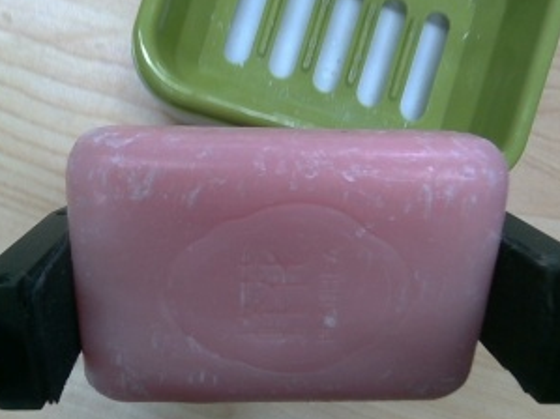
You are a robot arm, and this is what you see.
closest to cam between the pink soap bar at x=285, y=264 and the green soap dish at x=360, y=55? pink soap bar
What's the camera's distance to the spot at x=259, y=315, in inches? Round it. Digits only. 3
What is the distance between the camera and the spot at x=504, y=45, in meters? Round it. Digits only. 0.14
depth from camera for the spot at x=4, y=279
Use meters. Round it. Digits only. 0.06
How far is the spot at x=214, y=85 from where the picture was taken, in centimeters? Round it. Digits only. 15
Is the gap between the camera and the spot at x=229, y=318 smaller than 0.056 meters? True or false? false
